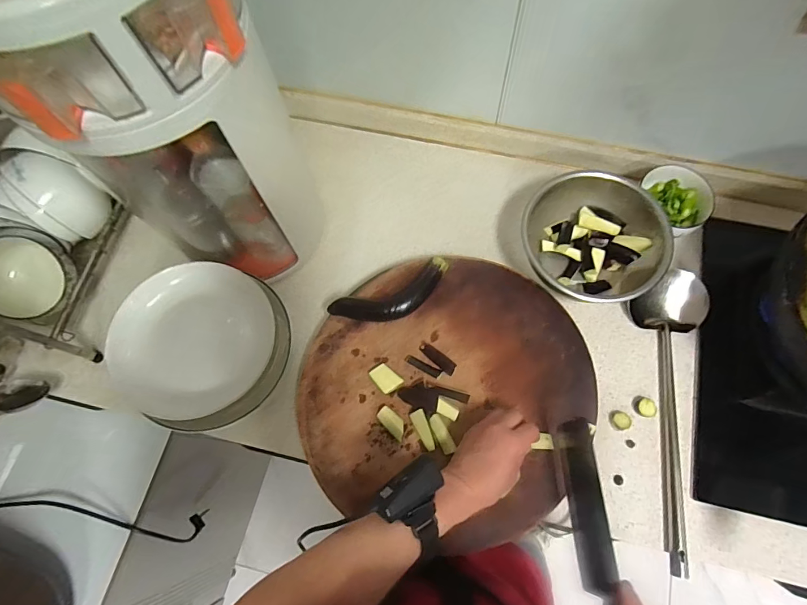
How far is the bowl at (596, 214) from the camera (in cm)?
61.7
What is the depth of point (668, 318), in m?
0.54
